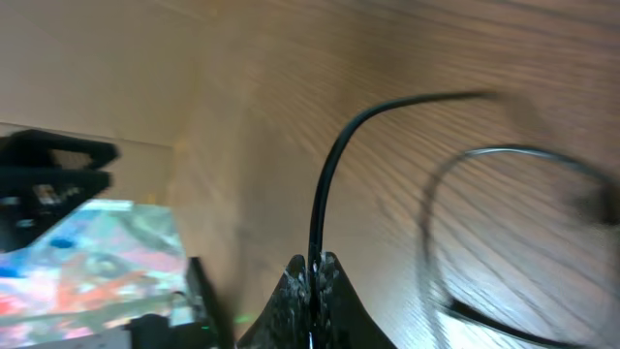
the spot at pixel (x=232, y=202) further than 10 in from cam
yep
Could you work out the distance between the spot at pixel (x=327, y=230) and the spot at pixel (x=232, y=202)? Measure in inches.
About 11.5 in, straight-line.
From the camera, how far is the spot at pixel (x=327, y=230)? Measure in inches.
15.8 in or so.
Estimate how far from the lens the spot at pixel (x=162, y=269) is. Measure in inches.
The camera is 46.3 in from the spot at pixel (x=162, y=269).
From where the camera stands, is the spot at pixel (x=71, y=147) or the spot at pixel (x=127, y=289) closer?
The spot at pixel (x=71, y=147) is nearer the lens.
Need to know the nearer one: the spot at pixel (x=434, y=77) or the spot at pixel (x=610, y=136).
Looks like the spot at pixel (x=610, y=136).
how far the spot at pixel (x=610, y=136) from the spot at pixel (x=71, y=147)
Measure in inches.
It comes to 17.0 in.
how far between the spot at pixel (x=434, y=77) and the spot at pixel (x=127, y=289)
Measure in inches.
I get 49.4 in.
